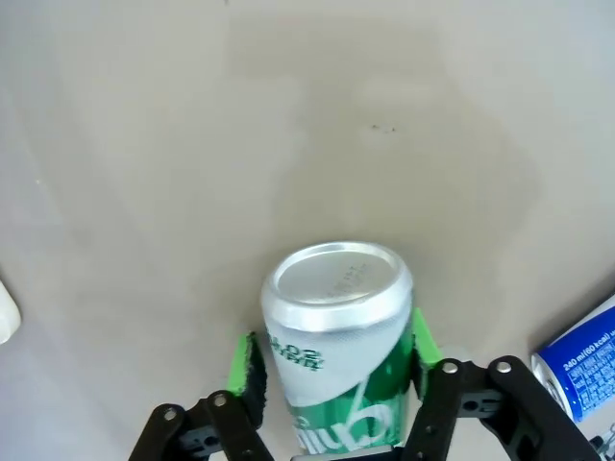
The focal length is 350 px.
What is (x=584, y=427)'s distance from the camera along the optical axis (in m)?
0.212

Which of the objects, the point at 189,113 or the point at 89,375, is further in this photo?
the point at 89,375

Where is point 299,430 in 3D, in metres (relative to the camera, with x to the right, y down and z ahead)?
(-0.006, 0.074, 0.128)

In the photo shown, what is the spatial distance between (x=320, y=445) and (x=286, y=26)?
0.159 metres

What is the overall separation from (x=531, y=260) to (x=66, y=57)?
23.3 cm

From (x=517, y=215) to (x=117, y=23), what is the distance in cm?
18.9

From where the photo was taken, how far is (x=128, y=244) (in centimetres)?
14.0

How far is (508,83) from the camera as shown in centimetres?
11.4

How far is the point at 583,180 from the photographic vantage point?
0.129 meters

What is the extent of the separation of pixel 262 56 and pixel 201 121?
34 mm

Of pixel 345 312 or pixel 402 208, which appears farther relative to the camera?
pixel 402 208

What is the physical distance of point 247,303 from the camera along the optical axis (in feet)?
0.500

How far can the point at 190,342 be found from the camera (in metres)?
0.162

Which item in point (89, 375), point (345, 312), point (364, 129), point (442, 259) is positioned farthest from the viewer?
point (89, 375)

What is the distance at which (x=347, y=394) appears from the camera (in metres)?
0.111

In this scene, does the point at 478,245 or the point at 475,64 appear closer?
the point at 475,64

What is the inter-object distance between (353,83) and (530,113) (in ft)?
0.252

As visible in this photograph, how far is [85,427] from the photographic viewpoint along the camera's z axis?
0.652ft

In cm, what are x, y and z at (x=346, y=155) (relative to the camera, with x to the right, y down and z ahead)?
(1.2, -3.5, 12.7)

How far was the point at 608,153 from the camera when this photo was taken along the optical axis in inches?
4.85

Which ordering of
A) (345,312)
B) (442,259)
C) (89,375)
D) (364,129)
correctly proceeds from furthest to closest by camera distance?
1. (89,375)
2. (442,259)
3. (364,129)
4. (345,312)

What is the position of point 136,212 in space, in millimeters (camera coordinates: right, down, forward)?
(-76, -15, 135)

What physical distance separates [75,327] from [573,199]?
0.268m
